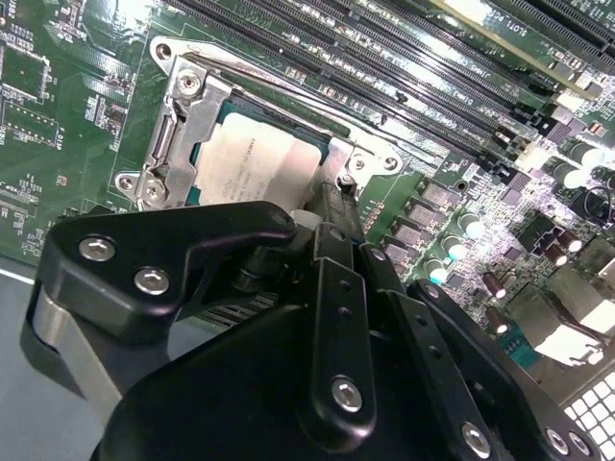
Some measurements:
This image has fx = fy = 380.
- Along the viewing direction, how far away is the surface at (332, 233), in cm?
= 12.2
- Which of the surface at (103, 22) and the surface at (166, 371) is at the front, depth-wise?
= surface at (166, 371)
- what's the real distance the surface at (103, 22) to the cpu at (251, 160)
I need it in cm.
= 7.0
